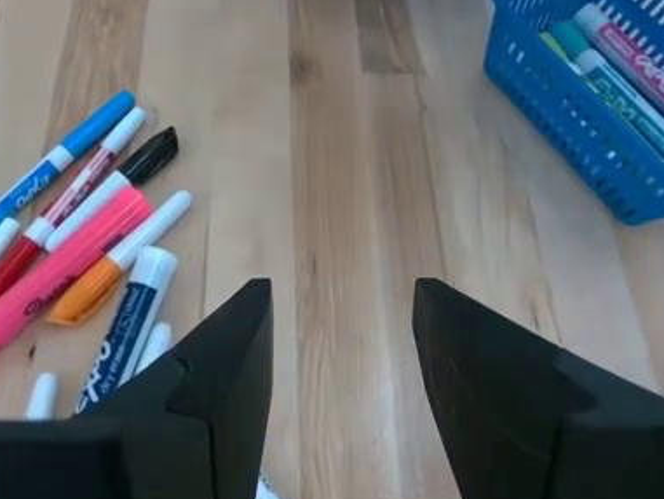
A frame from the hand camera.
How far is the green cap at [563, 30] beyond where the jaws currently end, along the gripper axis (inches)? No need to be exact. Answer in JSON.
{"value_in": 11}
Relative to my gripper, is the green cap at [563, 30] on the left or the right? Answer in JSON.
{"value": "right"}
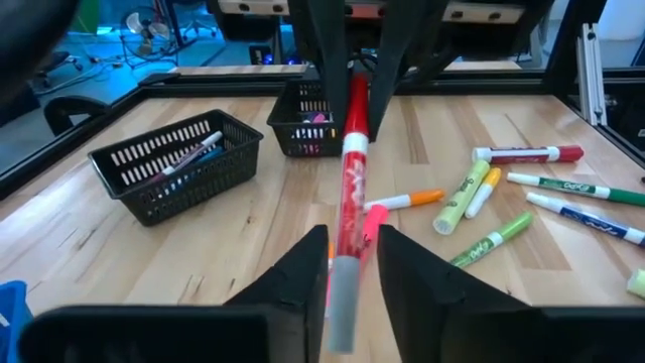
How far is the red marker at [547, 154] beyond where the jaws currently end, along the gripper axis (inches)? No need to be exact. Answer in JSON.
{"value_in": 10}
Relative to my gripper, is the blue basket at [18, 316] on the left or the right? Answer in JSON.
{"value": "left"}
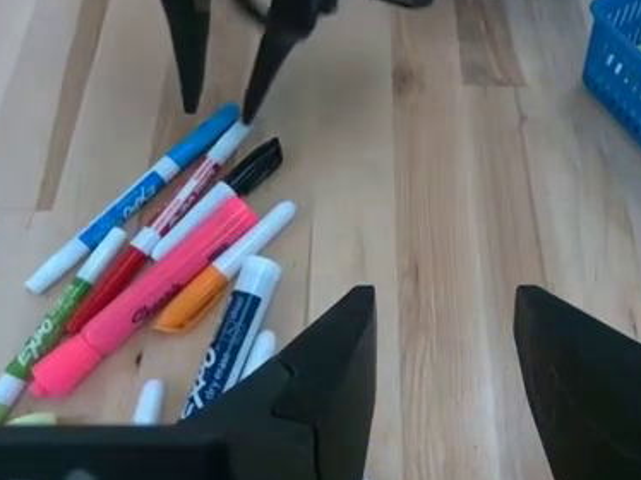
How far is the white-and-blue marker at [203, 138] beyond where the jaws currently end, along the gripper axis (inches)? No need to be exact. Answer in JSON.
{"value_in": 8}
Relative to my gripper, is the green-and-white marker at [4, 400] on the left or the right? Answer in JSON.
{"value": "left"}
